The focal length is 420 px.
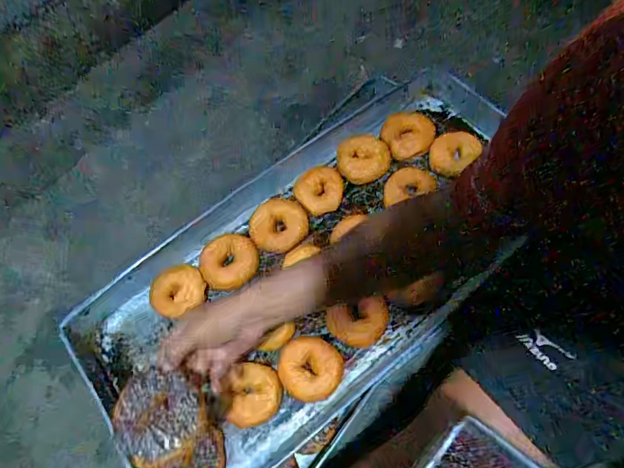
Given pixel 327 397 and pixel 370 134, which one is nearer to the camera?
pixel 327 397

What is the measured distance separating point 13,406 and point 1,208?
1.191 feet

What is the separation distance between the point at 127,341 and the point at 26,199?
28.6cm

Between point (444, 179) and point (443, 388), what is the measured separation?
0.412m

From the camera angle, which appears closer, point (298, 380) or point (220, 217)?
point (298, 380)

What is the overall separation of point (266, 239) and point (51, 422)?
0.530 meters

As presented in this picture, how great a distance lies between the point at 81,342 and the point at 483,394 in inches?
24.13

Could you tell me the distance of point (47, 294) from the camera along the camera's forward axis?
0.829 m

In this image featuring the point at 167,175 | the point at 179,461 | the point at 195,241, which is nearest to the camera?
the point at 179,461

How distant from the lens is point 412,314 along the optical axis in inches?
25.50

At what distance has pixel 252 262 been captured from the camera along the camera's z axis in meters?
0.721

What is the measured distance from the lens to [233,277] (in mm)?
710

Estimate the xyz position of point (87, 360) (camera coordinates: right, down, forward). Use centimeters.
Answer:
(-36.7, 20.7, 68.4)

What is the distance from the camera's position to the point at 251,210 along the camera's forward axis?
2.574 feet

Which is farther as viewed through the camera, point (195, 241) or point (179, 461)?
point (195, 241)

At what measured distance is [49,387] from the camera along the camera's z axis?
0.800 m

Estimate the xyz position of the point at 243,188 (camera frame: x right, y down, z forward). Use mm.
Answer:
(-122, -80, 737)

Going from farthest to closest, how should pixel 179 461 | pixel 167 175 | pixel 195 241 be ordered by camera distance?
pixel 195 241
pixel 167 175
pixel 179 461

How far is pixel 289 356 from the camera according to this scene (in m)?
0.644

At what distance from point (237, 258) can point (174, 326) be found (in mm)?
154

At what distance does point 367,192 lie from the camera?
2.528ft

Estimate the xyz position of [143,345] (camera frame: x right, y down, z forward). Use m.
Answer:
(-0.282, 0.187, 0.699)

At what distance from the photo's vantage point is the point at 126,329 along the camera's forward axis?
706mm
